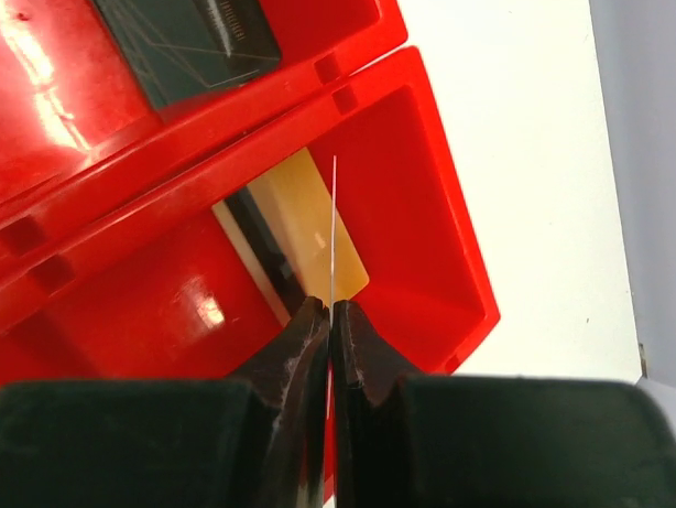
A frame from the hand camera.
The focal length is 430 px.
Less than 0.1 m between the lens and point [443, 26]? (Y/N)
N

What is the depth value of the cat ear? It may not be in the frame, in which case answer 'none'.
none

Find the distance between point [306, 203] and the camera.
0.208 m

